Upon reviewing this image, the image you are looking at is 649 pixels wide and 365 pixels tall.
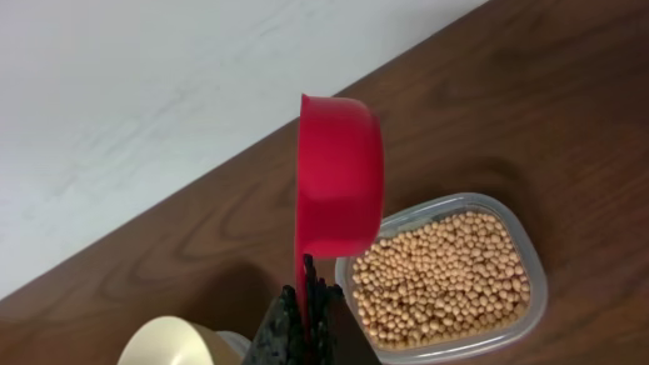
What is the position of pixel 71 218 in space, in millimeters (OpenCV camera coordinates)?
(-418, 59, 641)

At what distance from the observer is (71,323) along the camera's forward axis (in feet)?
2.256

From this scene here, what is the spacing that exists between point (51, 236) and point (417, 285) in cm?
64.3

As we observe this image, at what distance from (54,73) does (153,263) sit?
32.8 cm

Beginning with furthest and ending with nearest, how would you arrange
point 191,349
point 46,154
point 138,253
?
point 138,253 → point 46,154 → point 191,349

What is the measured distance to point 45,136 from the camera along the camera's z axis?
0.472m

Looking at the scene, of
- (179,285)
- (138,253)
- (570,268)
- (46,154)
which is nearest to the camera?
(570,268)

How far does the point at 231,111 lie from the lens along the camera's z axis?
51.7cm

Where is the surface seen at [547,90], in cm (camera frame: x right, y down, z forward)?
(21.3, -8.9, 40.3)

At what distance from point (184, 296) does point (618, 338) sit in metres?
0.489

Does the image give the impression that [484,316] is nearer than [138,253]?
Yes

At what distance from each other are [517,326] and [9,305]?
0.988 m

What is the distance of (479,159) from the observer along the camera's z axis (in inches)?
16.35

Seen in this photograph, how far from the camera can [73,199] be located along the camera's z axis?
0.597 metres

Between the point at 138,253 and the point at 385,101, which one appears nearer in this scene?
the point at 385,101

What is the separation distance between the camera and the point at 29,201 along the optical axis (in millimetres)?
574

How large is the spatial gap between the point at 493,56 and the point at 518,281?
0.248 meters

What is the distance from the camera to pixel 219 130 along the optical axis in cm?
54.3

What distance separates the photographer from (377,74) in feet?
1.685

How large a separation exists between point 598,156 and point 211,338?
39.9 cm

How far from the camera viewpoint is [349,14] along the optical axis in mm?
435

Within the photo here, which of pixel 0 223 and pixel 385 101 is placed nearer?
pixel 385 101

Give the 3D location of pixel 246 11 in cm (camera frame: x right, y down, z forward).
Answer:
(-7.8, -17.1, 40.0)
